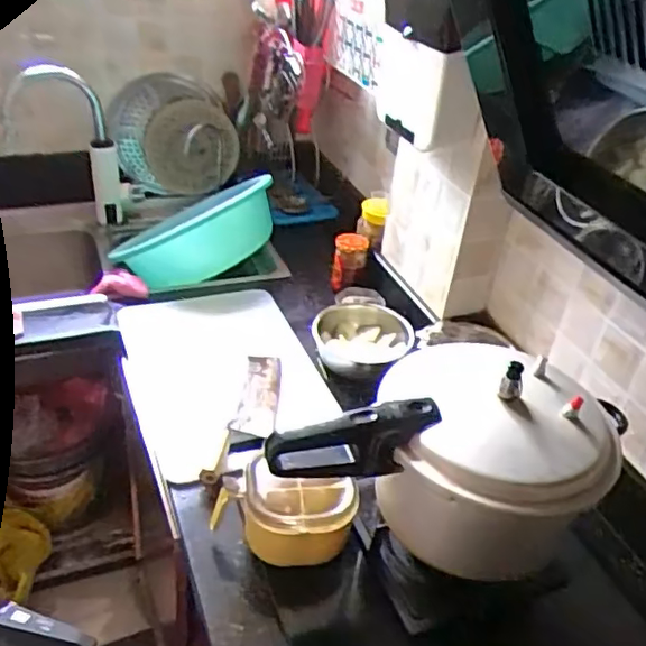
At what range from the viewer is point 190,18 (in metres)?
1.363

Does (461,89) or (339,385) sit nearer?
(461,89)

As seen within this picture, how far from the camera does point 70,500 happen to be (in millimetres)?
1527

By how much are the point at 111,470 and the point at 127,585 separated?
0.954 feet

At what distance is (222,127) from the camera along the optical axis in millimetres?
1553

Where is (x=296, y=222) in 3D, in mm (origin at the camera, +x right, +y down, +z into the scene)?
(-61, -234, 1564)

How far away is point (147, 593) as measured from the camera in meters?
1.569

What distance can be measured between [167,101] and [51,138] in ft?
0.881

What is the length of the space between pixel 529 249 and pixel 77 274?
104.0cm

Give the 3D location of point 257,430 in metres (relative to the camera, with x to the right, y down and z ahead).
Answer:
(-0.100, 0.164, 1.025)

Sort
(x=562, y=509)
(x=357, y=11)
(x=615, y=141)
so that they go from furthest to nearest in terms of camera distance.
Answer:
(x=615, y=141) → (x=357, y=11) → (x=562, y=509)

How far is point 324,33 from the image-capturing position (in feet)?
4.221

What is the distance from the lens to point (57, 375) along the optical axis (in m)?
1.399

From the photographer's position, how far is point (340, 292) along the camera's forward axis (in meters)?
1.350

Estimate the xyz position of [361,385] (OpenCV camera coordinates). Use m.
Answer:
(0.065, 0.104, 1.122)

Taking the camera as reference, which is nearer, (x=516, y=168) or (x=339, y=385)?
(x=339, y=385)

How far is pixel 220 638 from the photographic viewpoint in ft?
2.547

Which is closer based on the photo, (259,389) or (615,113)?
(259,389)

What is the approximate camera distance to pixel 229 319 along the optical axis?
50.13 inches

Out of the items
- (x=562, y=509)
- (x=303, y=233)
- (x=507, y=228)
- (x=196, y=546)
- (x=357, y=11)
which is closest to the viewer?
(x=562, y=509)

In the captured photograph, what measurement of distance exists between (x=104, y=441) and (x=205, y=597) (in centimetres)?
75.5

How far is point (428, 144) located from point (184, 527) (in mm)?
660

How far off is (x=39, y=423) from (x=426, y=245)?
0.900 meters
